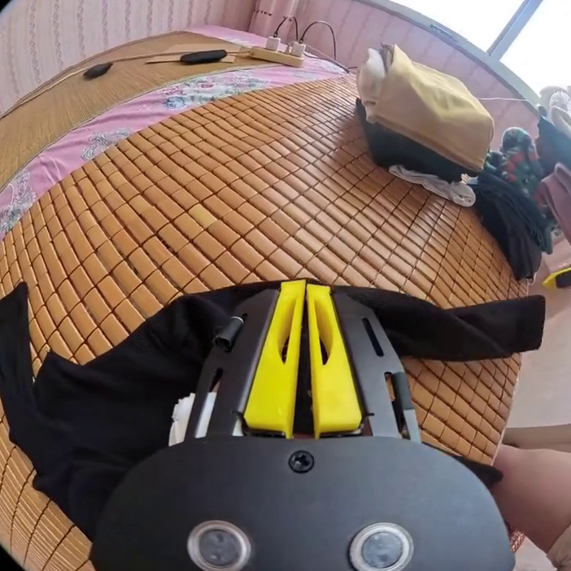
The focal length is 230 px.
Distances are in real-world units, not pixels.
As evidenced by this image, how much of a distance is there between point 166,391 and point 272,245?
0.253 meters

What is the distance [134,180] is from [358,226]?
0.437m

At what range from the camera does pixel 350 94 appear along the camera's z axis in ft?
2.223

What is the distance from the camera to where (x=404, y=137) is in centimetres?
41.6

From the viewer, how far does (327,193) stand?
1.395 feet

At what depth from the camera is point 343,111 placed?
1.959 feet

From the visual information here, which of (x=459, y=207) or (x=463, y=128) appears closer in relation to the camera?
(x=463, y=128)

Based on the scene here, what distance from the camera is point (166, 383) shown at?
0.239 meters

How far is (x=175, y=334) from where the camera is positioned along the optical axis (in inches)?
10.08

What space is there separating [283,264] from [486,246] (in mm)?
591

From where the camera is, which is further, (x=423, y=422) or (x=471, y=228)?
(x=471, y=228)

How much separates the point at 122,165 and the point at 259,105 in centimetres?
39.1

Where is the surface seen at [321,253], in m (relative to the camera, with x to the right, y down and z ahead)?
(0.059, -0.053, 0.367)

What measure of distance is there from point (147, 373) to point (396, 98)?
25.66 inches

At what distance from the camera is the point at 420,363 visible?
32.1 cm

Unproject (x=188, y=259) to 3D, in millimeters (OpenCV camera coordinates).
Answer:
(-143, -38, 320)

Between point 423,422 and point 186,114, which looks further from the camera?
point 186,114

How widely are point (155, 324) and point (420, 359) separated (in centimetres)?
39.4

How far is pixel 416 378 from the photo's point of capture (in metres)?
0.309

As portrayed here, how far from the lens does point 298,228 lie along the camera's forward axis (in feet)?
1.238

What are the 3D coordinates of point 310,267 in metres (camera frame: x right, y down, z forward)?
(0.038, -0.028, 0.351)
